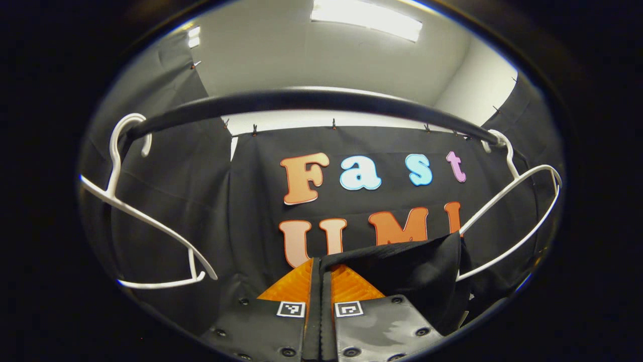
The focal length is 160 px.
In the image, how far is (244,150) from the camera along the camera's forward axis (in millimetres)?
818

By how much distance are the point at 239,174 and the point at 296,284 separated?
786 millimetres

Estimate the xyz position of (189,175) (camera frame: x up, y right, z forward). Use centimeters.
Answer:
(3.7, -50.9, 47.3)

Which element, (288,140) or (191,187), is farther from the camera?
(288,140)

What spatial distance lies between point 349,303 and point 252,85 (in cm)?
192.6

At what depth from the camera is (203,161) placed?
57.2 cm

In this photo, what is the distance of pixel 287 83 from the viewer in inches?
53.52

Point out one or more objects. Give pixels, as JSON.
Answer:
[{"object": "rail", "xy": [311, 103]}]

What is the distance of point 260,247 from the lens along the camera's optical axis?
628mm

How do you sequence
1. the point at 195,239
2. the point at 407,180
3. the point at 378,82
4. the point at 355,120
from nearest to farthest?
the point at 195,239 → the point at 407,180 → the point at 355,120 → the point at 378,82

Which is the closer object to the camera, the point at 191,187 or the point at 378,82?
the point at 191,187

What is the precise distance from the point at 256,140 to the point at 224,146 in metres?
0.193

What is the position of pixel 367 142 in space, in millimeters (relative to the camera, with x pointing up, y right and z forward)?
(250, 250, 804)

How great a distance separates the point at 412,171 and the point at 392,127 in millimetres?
351

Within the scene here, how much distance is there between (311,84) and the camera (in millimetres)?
1410

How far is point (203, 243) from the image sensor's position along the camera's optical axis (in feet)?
1.500

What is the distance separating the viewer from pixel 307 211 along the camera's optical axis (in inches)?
26.11

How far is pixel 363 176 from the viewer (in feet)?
2.292
